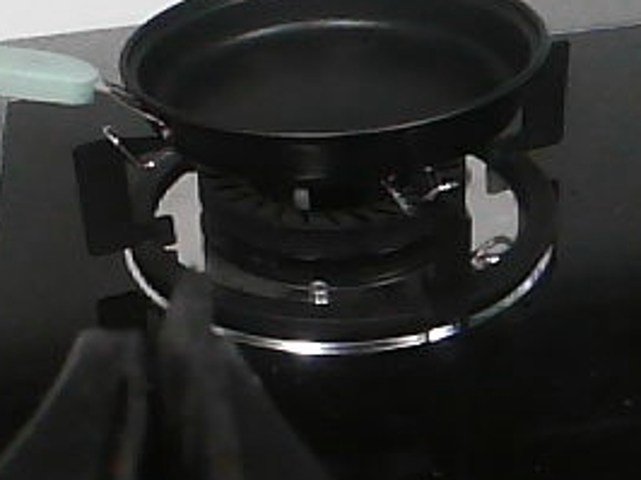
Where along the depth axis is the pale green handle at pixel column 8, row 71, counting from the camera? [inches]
15.8 in.

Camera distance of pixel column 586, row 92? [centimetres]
61.5 cm.

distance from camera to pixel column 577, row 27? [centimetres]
69.5 cm.

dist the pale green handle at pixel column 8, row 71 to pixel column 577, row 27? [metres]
0.393 m.

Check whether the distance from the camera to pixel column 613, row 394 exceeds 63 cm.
No.

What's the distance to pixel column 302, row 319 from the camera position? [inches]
17.1 in.

